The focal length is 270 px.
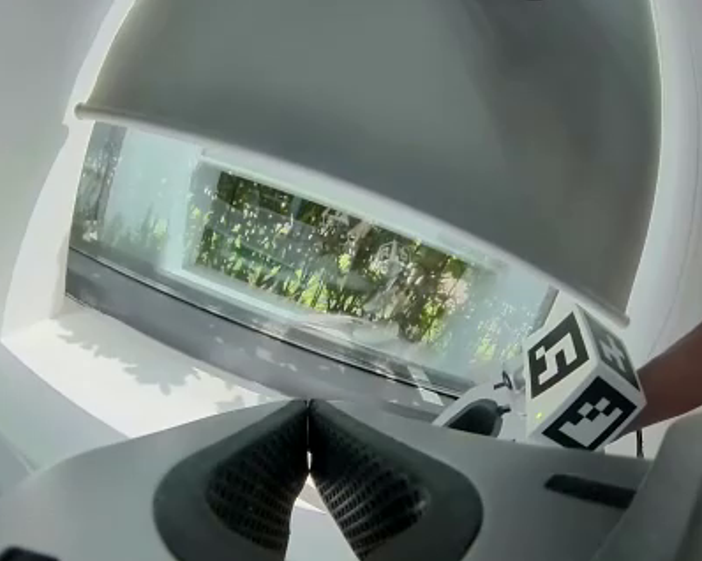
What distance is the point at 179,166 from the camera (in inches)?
20.46

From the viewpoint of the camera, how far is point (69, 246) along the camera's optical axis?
38.5cm

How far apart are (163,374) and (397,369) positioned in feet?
1.39

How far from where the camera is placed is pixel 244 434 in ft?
0.24

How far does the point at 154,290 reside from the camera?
414 mm

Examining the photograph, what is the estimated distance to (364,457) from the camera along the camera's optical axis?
2.90 inches

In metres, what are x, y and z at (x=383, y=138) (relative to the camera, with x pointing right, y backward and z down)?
(0.034, -0.241, -0.137)

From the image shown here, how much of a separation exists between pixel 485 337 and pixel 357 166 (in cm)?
55.4

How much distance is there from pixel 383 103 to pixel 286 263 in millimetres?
451

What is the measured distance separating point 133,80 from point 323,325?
57.5 cm

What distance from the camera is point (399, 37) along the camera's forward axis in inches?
8.83

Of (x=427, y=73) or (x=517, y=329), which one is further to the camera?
(x=517, y=329)

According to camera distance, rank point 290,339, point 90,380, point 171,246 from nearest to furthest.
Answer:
point 90,380, point 290,339, point 171,246

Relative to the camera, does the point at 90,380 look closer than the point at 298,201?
Yes

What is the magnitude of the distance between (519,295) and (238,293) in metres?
0.68

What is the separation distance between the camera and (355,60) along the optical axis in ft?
0.74

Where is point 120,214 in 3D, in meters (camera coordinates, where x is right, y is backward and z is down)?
(-0.572, -0.509, -0.168)

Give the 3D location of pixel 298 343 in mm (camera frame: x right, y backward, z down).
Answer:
(-92, -466, 114)

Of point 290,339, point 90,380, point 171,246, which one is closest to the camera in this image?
point 90,380

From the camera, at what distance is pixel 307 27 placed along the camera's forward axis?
0.21m

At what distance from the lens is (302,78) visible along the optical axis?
0.735 ft

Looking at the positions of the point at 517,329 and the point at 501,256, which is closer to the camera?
the point at 501,256

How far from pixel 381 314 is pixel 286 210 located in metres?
0.33
